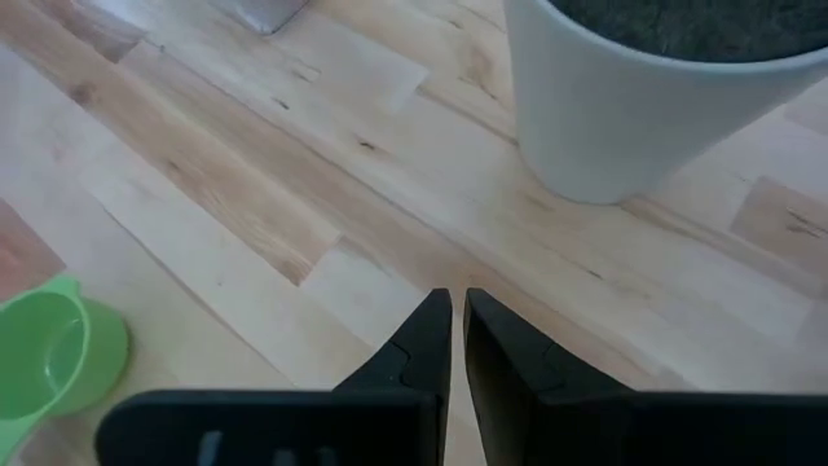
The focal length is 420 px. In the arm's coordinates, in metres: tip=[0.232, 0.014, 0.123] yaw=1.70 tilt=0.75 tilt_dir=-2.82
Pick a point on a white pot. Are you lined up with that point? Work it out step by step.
White pot: pixel (625, 110)
Going straight down, the gripper lands at: (480, 357)
Gap right in the image ≈ 0.060 m
Gap up in the image ≈ 0.075 m
Image right, in the arm's axes = (cos(yaw), sin(yaw)) = (cos(1.70), sin(1.70)) = (-0.129, 0.992)
Image up, in the arm's axes = (-sin(yaw), cos(yaw)) = (-0.992, -0.129)
Move = gap right × image right + gap up × image up = 0.060 × (-0.129, 0.992) + 0.075 × (-0.992, -0.129) = (-0.082, 0.050) m
New position = tip + move = (0.232, 0.014) + (-0.082, 0.050) = (0.150, 0.064) m
Length of the move = √((-0.082)² + 0.050²) = 0.096 m
Lined up (within 0.02 m)? 0.096 ≥ 0.02, so no
